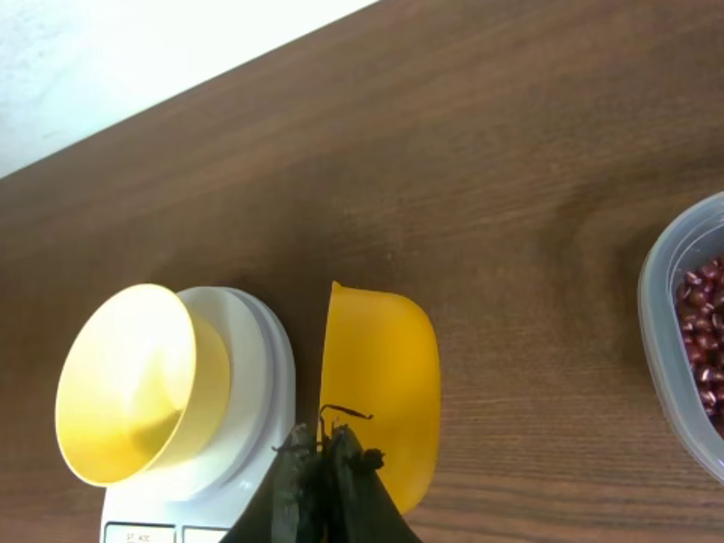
Question: need distance the white scale at (178, 506) to the pale-yellow bowl at (145, 376)
(Unit: centimeters)
Answer: 8.8

Question: Would a ruler show the pale-yellow bowl at (145, 376) as wider than 7 cm? True or false?
Answer: True

